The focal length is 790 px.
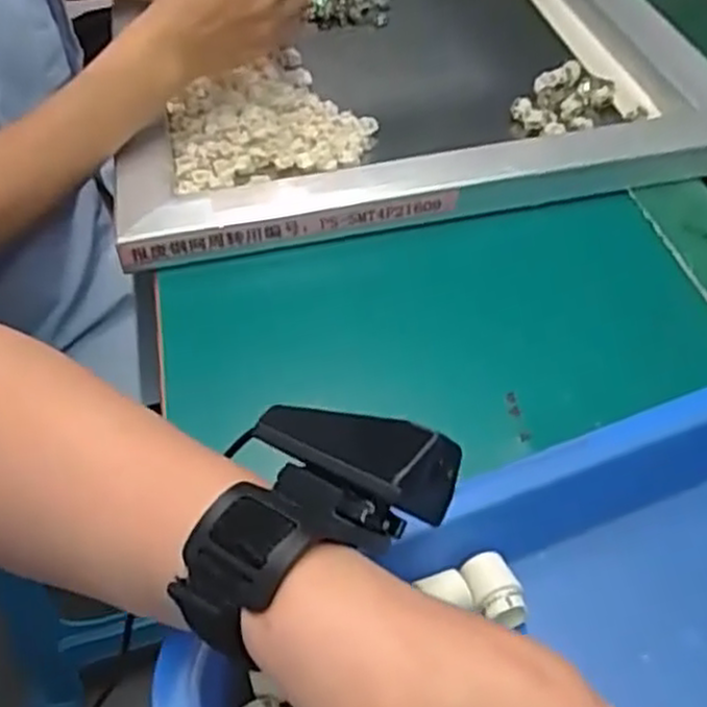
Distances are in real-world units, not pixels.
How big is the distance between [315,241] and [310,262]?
16 millimetres

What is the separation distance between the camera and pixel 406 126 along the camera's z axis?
1.980 ft

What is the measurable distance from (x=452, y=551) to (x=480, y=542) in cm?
1.2

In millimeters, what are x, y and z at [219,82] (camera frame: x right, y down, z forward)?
(-98, -194, 588)

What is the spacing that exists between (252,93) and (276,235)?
0.486ft

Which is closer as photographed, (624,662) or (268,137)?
(624,662)

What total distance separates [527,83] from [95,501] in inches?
18.72

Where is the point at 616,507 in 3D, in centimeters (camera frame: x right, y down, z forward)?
(11.4, 6.8, 34.6)

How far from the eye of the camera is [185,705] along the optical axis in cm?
26.5

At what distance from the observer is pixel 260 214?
1.605ft

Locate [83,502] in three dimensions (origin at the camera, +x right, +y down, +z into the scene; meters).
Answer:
(-0.093, 0.051, 0.264)

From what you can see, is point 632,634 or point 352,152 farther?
point 352,152

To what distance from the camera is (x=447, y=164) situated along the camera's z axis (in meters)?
0.52

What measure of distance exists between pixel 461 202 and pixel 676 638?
29.3 centimetres

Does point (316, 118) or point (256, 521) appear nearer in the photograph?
point (256, 521)

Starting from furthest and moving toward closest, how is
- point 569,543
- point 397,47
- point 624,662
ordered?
1. point 397,47
2. point 569,543
3. point 624,662

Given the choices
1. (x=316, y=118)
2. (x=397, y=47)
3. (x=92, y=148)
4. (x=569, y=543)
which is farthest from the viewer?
(x=397, y=47)

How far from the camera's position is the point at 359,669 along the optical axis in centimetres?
20.5

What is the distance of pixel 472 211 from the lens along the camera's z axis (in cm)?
51.7

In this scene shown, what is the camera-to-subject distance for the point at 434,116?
1.999ft

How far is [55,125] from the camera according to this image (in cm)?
48.7

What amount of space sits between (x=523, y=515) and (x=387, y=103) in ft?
1.29

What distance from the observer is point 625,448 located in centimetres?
34.4
